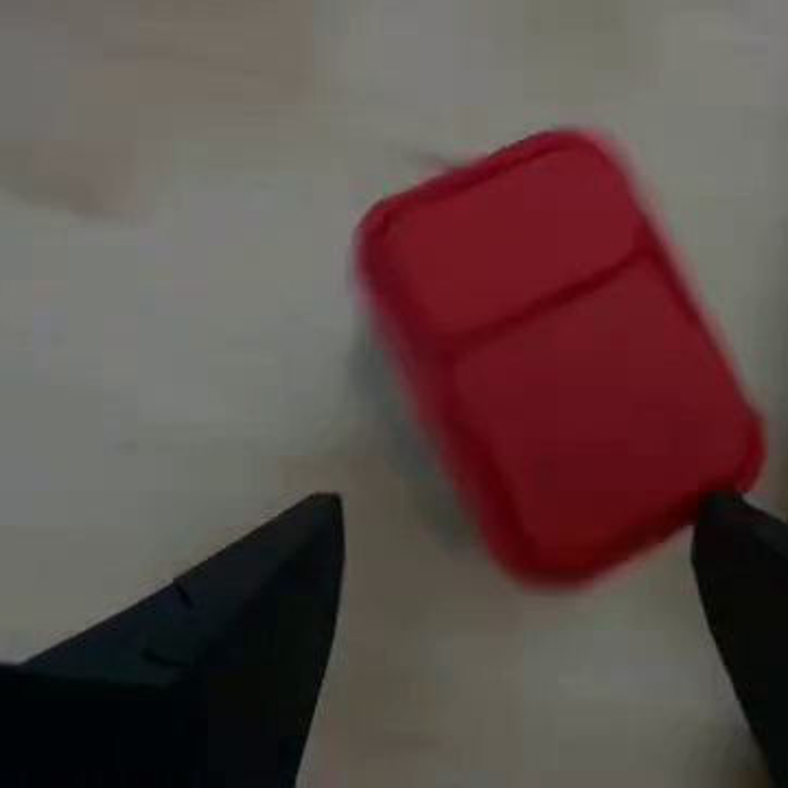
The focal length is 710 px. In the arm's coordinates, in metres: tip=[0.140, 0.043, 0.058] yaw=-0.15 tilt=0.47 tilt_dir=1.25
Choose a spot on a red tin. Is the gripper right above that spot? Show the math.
Red tin: at (552, 349)
Where the gripper would land: (523, 515)
Offset right in the picture: about 0.005 m
Offset up in the picture: about 0.027 m
Picture right, in the arm's axes = (cos(yaw), sin(yaw)) = (cos(-0.15), sin(-0.15)) = (0.989, -0.149)
Picture up, in the arm's axes = (-sin(yaw), cos(yaw)) = (0.149, 0.989)
Move = offset right * picture right + offset up * picture up = 0.005 * (0.989, -0.149) + 0.027 * (0.149, 0.989) = (0.009, 0.026) m
Target = tip + move = (0.140, 0.043) + (0.009, 0.026) = (0.149, 0.069) m
Distance to move = sqrt(0.009^2 + 0.026^2) = 0.028 m
Lined up (within 0.02 m)? 0.028 >= 0.02, so no
